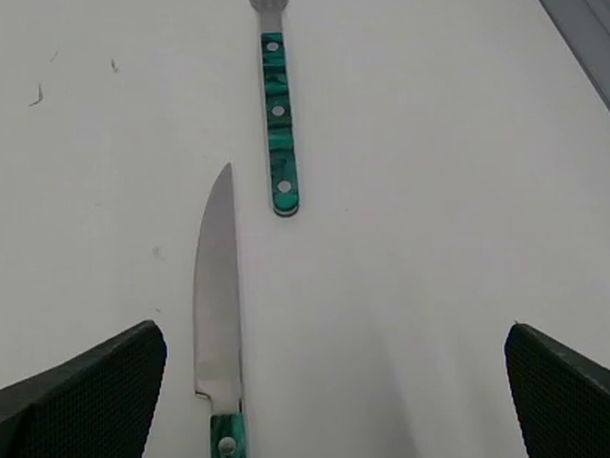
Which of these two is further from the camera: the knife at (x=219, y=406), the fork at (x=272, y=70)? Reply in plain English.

Of the knife at (x=219, y=406) and the fork at (x=272, y=70), the one sitting further away is the fork.

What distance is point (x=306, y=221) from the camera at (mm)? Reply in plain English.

From where the picture was taken, point (x=306, y=221) is about 267 mm away.

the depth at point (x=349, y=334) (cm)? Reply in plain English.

Measured from the camera, point (x=349, y=334) is 23.3 cm away.

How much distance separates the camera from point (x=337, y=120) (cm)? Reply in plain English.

The z-distance from the camera to point (x=337, y=120) is 30.7 cm.

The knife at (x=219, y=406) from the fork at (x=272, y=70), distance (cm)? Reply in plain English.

As the crow flies, the knife at (x=219, y=406) to the fork at (x=272, y=70) is 16.8 cm.

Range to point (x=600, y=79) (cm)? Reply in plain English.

In camera coordinates, point (x=600, y=79) has a depth of 33.3 cm.

